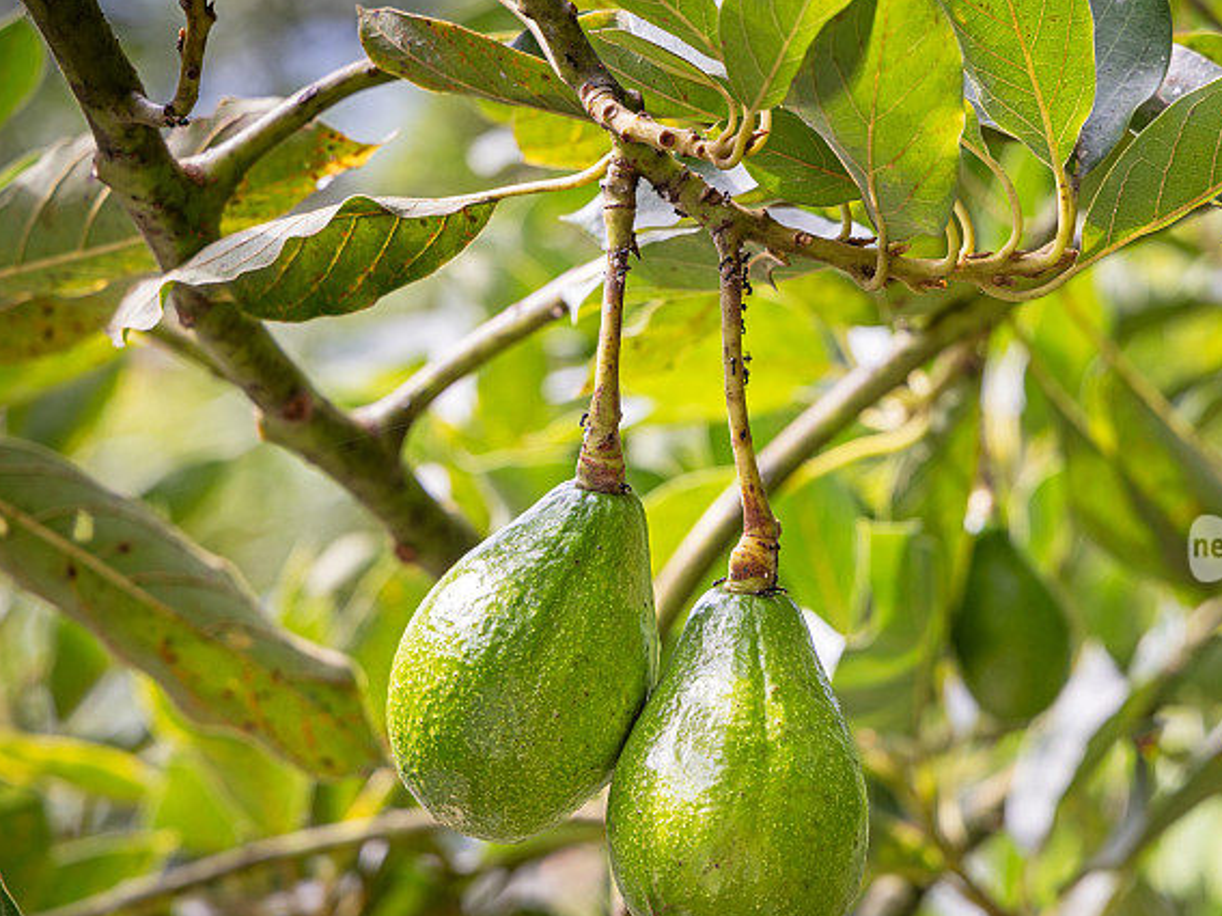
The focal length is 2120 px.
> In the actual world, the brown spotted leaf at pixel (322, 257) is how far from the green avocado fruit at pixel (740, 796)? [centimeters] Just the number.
18.3
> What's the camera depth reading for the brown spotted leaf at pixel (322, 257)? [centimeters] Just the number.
56.5
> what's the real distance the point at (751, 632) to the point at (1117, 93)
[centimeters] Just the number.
18.6
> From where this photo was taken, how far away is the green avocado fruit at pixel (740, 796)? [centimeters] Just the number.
52.6
